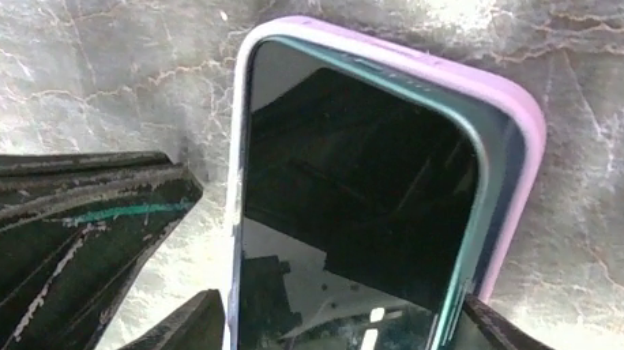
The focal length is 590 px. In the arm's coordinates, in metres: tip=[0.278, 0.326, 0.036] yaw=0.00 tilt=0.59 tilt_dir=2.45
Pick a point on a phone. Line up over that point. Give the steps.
Phone: at (390, 139)
Going straight down, the gripper lands at: (336, 301)
Offset right in the image ≈ 0.012 m
Offset up in the image ≈ 0.045 m
Image right, in the arm's axes = (cos(yaw), sin(yaw)) = (cos(0.00), sin(0.00)) = (1.000, 0.000)
Image up, in the arm's axes = (-sin(yaw), cos(yaw)) = (0.000, 1.000)
Move = offset right × image right + offset up × image up = 0.012 × (1.000, 0.000) + 0.045 × (0.000, 1.000) = (0.012, 0.045) m
Target = tip + move = (0.278, 0.326) + (0.012, 0.045) = (0.290, 0.371) m
Distance to move = √(0.012² + 0.045²) = 0.047 m
Lined up before the move (within 0.02 m)? 0.047 ≥ 0.02, so no
